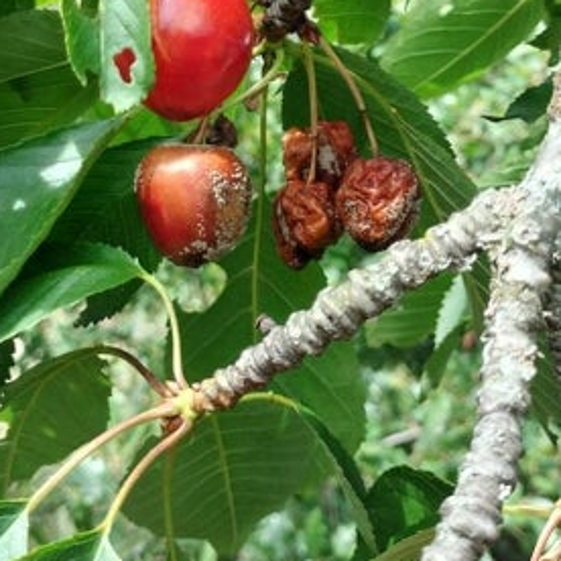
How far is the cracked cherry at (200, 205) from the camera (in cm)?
22.3
